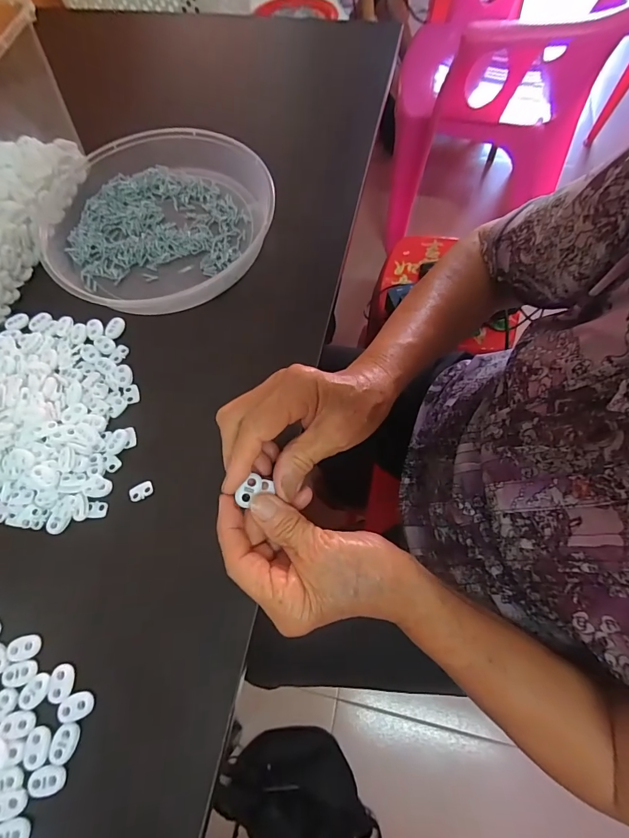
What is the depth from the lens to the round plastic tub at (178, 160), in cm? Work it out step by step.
Edge pixels: (40, 231), (268, 231)
Actual size across the line of sight ≈ 23.8 cm
Apparent size = 268 - 40 = 228 px
Focal length ≈ 410 px
Distance = focal length × actual size / apparent size = 410 × 23.8 / 228 = 42.8 cm
